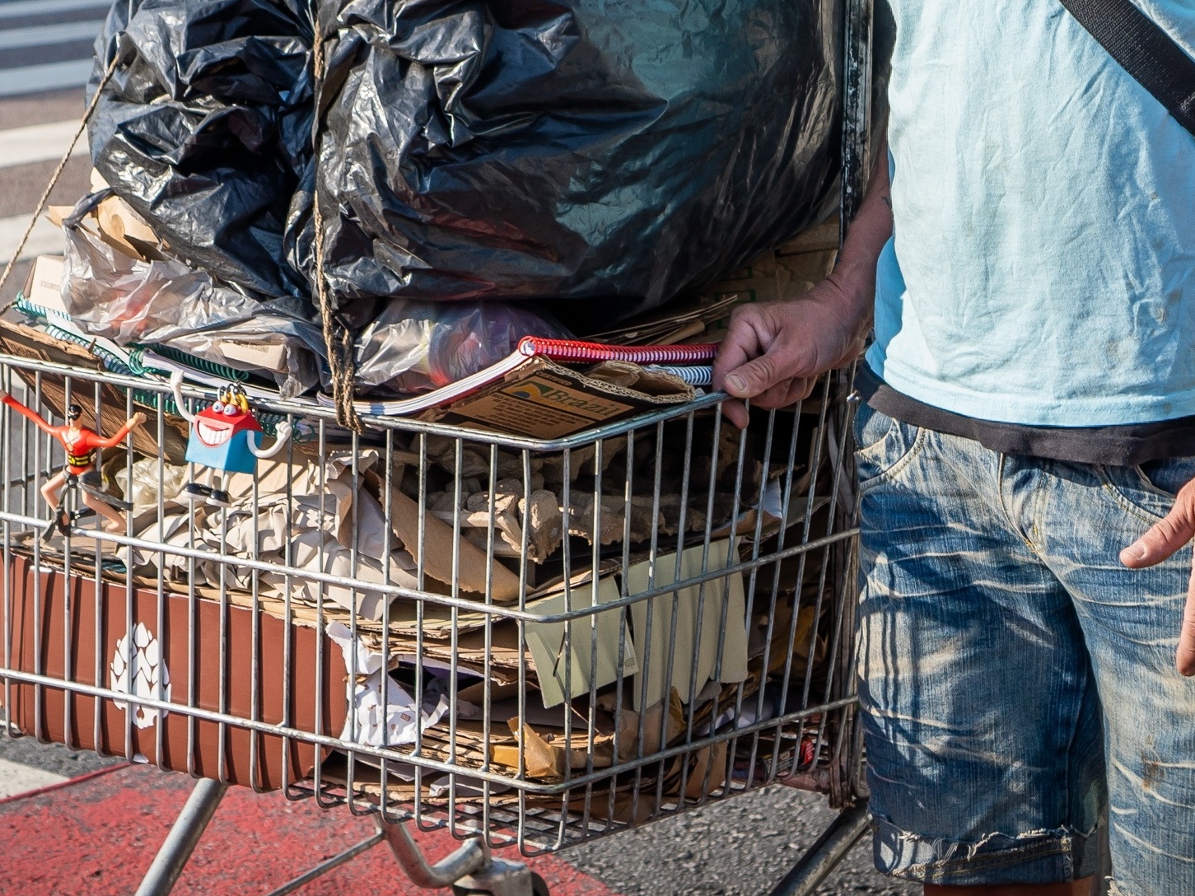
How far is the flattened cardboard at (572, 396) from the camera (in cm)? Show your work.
Endpoints: (433, 420), (710, 365)
Real span ≈ 25.2 cm
Span in the image = √((710 - 433)² + (420 - 365)²) = 282 px
Focal length ≈ 2610 px
Depth = focal length × real span / span in the image = 2610 × 25.2 / 282 = 233.2 cm
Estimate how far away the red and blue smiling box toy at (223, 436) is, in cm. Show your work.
Endpoints: (229, 389), (229, 472)
Real span ≈ 7.7 cm
Span in the image = 472 - 389 = 83 px
Depth = focal length × real span / span in the image = 2610 × 7.7 / 83 = 242.1 cm
